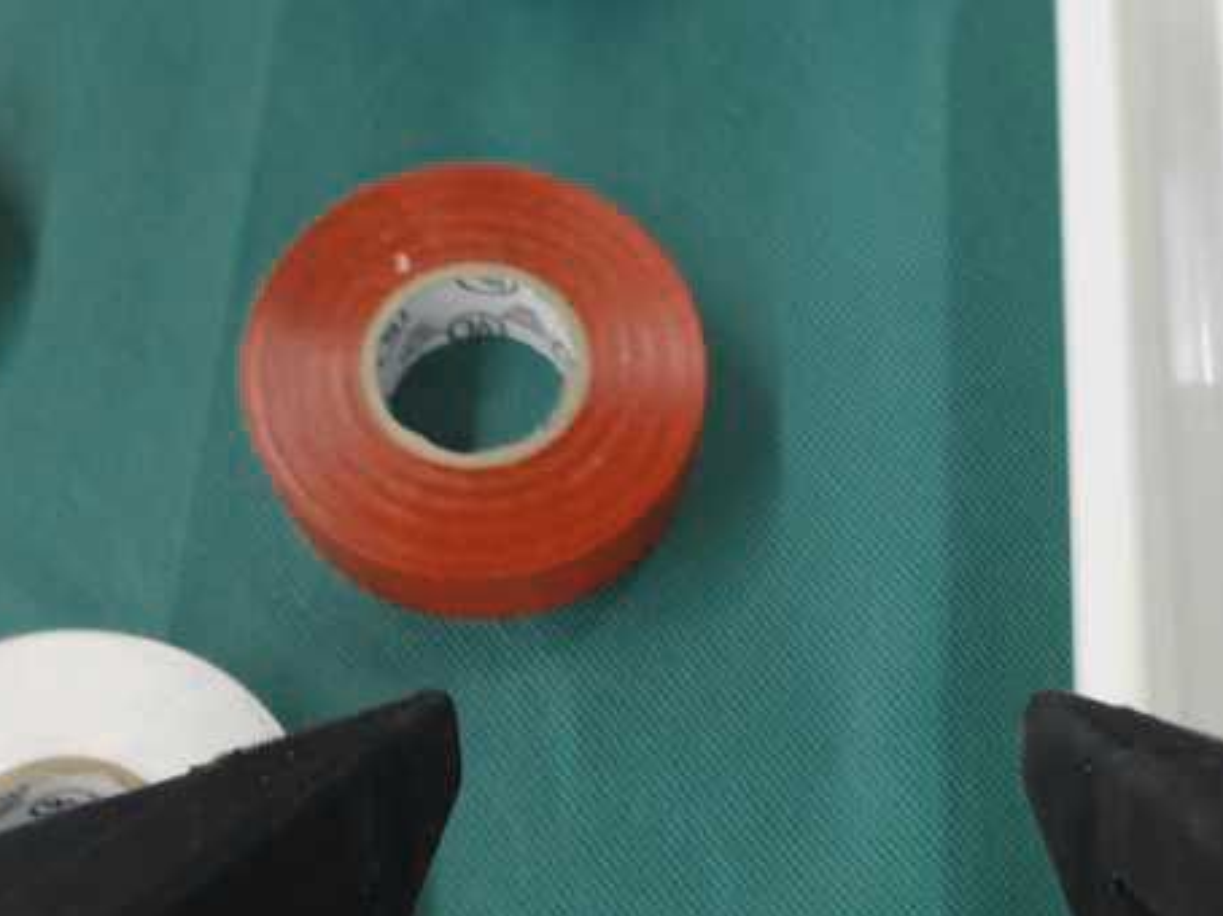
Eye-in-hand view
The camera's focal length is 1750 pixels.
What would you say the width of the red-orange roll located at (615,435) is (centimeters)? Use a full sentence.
Side to side, the width of the red-orange roll located at (615,435) is about 7.3 cm.

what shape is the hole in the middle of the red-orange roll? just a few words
round, like a circle

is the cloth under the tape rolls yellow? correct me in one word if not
green

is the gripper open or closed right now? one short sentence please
the gripper is open.

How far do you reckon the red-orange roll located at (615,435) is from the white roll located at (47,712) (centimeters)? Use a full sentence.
The red-orange roll located at (615,435) and the white roll located at (47,712) sit about 9.5 cm from each other.

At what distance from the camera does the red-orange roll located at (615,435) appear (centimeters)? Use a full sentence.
The estimated depth of the red-orange roll located at (615,435) from the camera is 27.6 cm.

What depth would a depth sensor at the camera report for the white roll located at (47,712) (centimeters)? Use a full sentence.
Seen from the camera, the white roll located at (47,712) lies at a depth of 25.5 cm.

